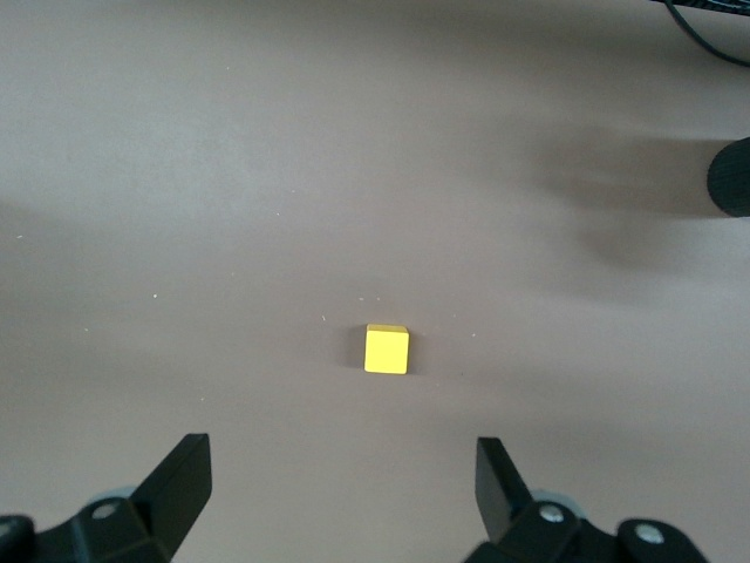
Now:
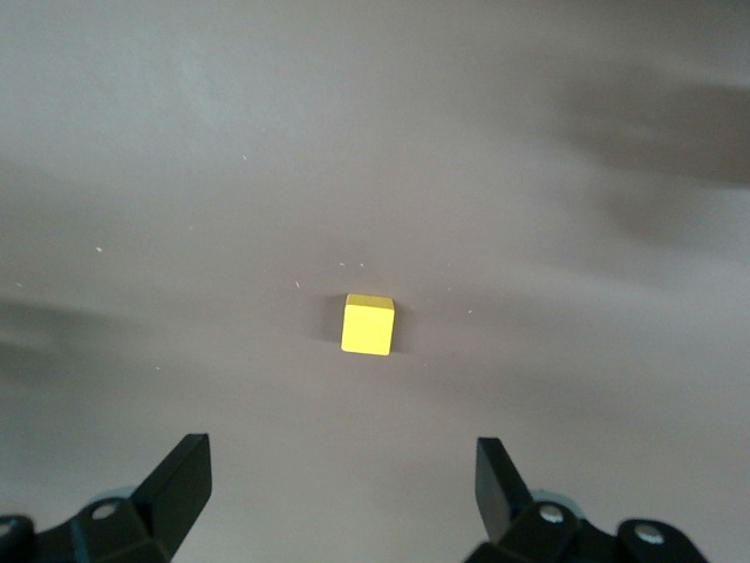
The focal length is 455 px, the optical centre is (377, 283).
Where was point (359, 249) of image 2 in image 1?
[375, 285]
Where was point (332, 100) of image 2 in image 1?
[349, 165]
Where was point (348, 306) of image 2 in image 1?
[369, 332]
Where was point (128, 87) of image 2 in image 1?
[185, 162]
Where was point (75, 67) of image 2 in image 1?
[144, 149]
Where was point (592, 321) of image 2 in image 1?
[581, 339]
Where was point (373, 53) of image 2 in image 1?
[381, 127]
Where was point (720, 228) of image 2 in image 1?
[680, 253]
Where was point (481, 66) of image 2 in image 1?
[467, 133]
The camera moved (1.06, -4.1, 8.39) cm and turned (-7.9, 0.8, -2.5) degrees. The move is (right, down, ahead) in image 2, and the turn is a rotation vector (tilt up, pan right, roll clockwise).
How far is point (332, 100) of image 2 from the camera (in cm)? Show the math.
Same point in image 1: (349, 165)
Lens distortion: small
Without the rotation = (349, 165) rotated by (7.9, -0.8, 2.5) degrees = (348, 94)
Shift in x = 348 - 332 = 16 px
Pixels from centre = 348 - 377 = -29 px
Depth = (focal length · move right - pixels from centre · move ahead) / shift = (455 · 1.06 - (-29) · 8.39) / 16 = (482.3 - (-243.31)) / 16 = 725.61 / 16 = 45.4 cm
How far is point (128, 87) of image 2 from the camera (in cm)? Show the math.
Same point in image 1: (185, 162)
Lens distortion: small
Without the rotation = (185, 162) rotated by (7.9, -0.8, 2.5) degrees = (175, 82)
Shift in x = 175 - 128 = 47 px
Pixels from centre = 175 - 377 = -202 px
Depth = (focal length · move right - pixels from centre · move ahead) / shift = (455 · 1.06 - (-202) · 8.39) / 47 = (482.3 - (-1694.78)) / 47 = 2177.08 / 47 = 46.3 cm
